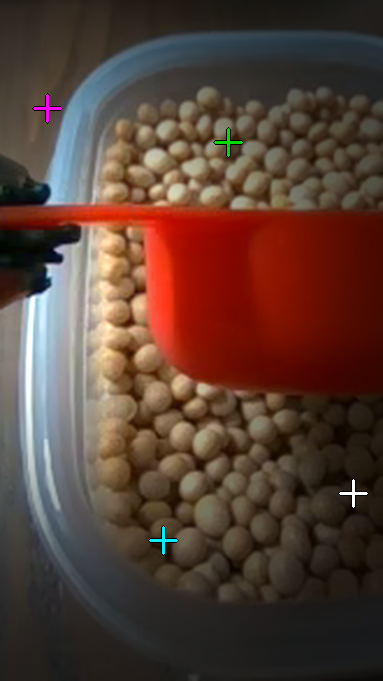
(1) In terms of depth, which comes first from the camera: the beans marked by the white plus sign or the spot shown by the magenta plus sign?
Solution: beans marked by the white plus sign
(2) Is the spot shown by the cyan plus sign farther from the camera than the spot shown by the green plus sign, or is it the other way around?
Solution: spot shown by the green plus sign
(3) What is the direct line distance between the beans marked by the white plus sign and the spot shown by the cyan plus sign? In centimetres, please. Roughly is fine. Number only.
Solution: 4
